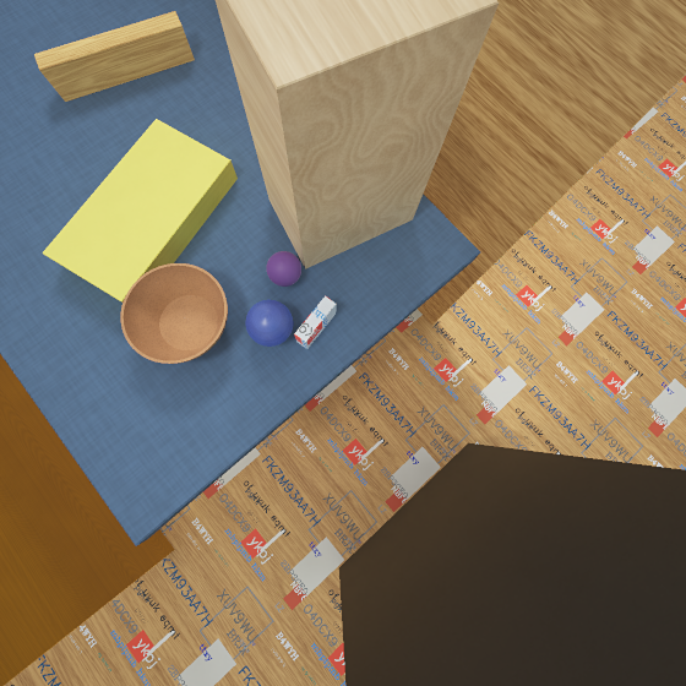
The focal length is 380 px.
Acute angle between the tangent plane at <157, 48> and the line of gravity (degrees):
0 deg
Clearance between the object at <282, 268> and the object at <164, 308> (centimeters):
5.3cm
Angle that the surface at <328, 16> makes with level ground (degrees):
0 deg
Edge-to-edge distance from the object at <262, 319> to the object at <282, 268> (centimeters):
2.2cm
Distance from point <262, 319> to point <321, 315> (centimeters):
6.1cm
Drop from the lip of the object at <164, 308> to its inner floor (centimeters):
4.1cm
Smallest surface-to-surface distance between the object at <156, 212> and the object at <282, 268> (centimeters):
10.2cm
